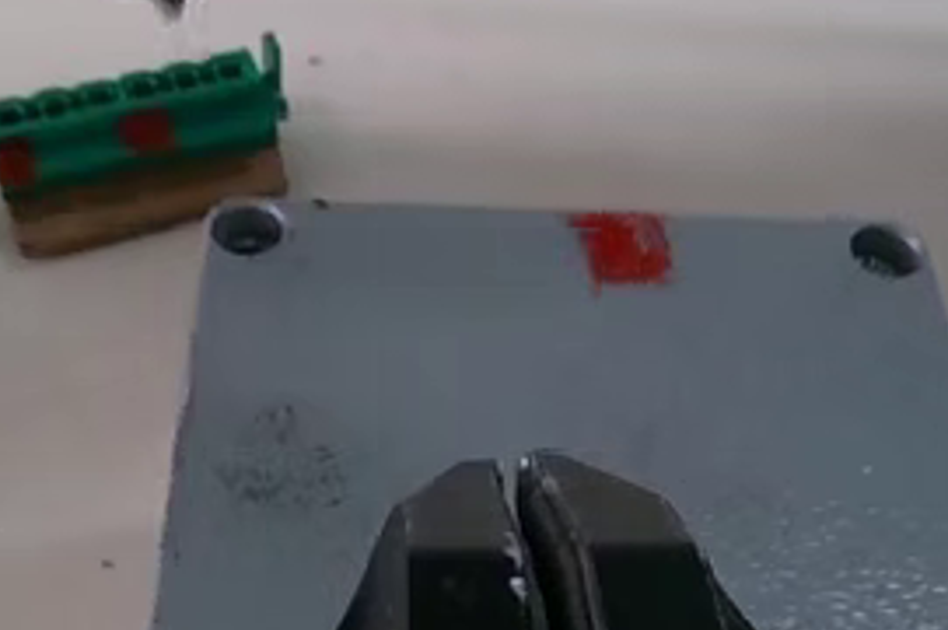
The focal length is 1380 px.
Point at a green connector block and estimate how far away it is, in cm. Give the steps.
Location: (64, 134)
Edges: (122, 77), (143, 166)
Size in pixels = √((143 - 122)² + (166 - 77)²) = 91 px
Physical size ≈ 1.5 cm
Distance = focal length × physical size / size in pixels = 1380 × 1.5 / 91 = 22.7 cm
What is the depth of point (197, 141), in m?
0.220
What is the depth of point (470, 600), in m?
0.074
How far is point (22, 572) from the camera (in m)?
0.188
